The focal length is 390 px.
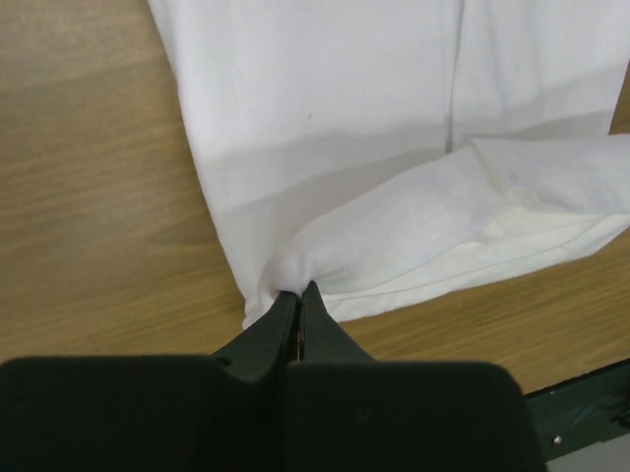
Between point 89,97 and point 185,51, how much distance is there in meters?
0.045

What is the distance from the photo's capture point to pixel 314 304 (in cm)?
11.7

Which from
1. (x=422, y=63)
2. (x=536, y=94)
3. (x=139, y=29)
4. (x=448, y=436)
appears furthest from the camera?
(x=536, y=94)

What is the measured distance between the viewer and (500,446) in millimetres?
29

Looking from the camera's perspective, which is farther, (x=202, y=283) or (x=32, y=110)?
(x=202, y=283)

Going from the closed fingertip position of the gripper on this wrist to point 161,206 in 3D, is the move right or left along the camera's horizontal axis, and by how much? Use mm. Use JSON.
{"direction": "left", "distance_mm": 70}

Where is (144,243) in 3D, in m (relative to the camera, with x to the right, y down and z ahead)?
(-0.089, 0.001, 0.196)

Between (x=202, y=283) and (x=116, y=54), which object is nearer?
(x=116, y=54)

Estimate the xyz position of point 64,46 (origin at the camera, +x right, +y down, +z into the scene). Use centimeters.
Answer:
(-9.9, -7.6, 15.0)

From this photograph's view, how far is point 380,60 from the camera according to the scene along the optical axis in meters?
0.180

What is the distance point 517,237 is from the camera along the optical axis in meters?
0.204

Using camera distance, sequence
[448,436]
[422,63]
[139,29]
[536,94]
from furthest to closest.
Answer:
[536,94], [422,63], [139,29], [448,436]

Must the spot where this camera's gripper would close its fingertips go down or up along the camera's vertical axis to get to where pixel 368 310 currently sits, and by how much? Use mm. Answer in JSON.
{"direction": "down", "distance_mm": 22}

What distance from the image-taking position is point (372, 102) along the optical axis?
0.187 m

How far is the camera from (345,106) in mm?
185

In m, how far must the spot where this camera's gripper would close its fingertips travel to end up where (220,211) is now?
0.067

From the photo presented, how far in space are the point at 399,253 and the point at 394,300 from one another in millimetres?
63

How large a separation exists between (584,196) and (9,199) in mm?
275

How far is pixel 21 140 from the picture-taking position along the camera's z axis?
16.1 cm

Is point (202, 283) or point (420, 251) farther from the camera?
point (202, 283)

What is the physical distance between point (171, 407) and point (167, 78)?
0.541 ft

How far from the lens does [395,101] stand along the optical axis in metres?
0.189

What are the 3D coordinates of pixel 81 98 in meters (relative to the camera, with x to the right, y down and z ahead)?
(-0.099, -0.059, 0.159)

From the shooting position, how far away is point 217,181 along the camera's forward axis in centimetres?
18.4

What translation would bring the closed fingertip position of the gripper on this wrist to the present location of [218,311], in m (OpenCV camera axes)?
(-0.052, 0.023, 0.078)

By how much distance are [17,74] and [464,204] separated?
0.197 m

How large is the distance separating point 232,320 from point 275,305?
4.96 inches
